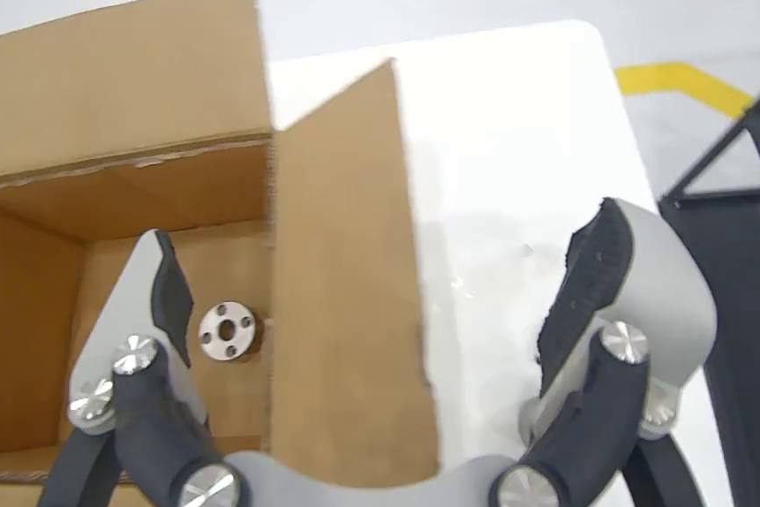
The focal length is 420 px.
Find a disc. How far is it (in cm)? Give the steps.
Location: (229, 332)
Opposite edges: (199, 343), (256, 320)
Size in pixels = √((256 - 199)² + (343 - 320)²) = 61 px
Actual size ≈ 5.8 cm
Distance from the camera = focal length × actual size / size in pixels = 420 × 5.8 / 61 = 39.9 cm
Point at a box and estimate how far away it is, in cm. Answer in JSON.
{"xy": [100, 130], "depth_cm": 33.3}
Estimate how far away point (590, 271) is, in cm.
8.7
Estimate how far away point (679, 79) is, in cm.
110.3
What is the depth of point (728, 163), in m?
1.00
